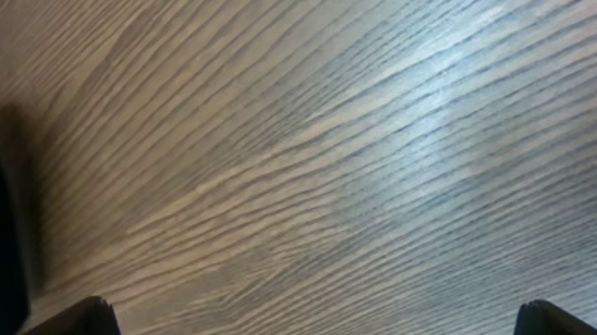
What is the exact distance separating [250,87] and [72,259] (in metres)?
0.220

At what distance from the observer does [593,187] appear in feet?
0.746

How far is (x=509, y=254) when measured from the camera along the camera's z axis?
0.251 m

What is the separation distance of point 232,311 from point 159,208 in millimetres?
89

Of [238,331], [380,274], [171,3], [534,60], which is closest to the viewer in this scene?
[534,60]

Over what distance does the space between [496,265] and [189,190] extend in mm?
198

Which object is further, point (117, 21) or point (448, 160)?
point (117, 21)

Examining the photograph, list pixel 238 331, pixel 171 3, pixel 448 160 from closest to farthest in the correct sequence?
pixel 448 160 → pixel 171 3 → pixel 238 331

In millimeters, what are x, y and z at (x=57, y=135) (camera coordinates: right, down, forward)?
(-186, -25, 380)

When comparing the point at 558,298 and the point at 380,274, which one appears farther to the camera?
the point at 380,274

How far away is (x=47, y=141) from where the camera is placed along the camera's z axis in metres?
0.386

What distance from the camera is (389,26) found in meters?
0.255

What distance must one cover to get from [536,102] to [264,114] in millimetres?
152

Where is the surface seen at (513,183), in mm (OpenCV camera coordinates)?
(109, 8, 243)

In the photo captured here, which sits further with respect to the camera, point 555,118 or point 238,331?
point 238,331

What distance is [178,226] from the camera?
34.3 cm

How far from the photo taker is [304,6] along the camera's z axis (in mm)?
273

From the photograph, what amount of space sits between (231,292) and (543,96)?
0.749 feet

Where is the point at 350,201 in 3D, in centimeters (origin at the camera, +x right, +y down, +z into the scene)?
(3.1, 1.9, 28.4)

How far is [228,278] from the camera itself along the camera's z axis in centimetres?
33.3

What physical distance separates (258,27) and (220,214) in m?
0.124

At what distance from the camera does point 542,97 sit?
0.753ft

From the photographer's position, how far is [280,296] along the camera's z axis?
0.318 metres
